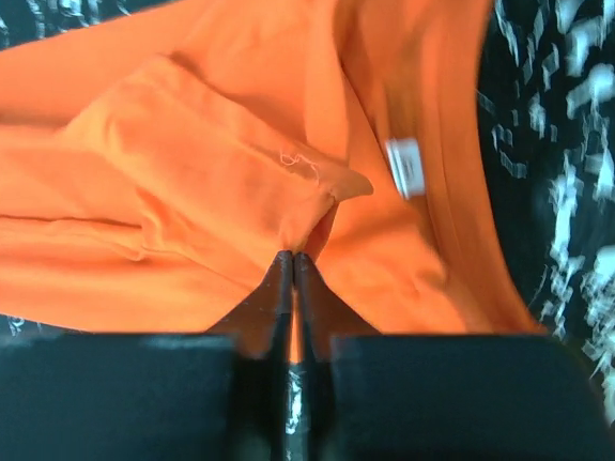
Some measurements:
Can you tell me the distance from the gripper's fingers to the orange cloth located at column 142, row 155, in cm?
14.6
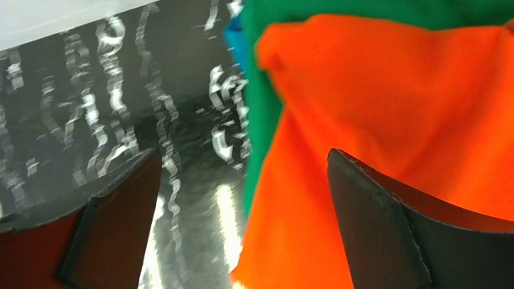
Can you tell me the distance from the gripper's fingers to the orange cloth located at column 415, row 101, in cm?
8.6
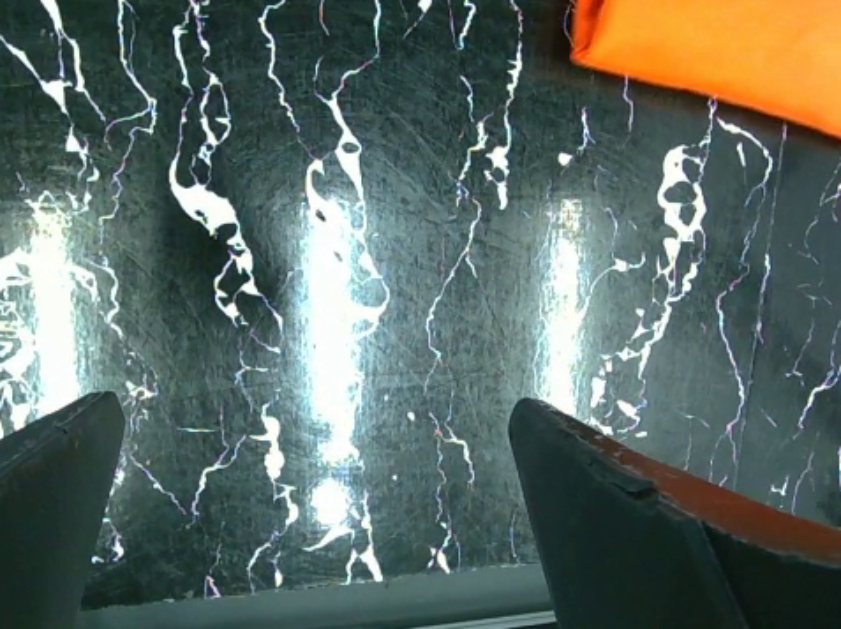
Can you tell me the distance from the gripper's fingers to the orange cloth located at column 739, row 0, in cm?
26.4
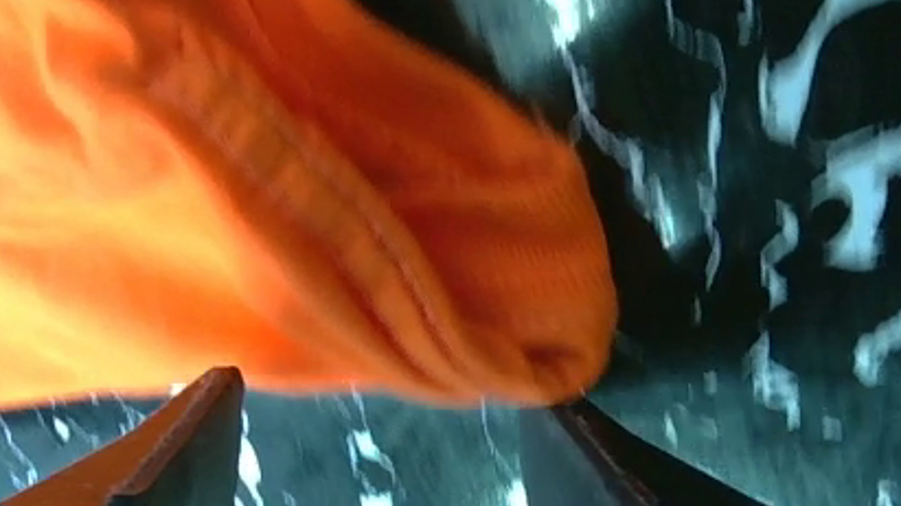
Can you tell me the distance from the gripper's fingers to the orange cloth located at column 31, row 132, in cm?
8.3
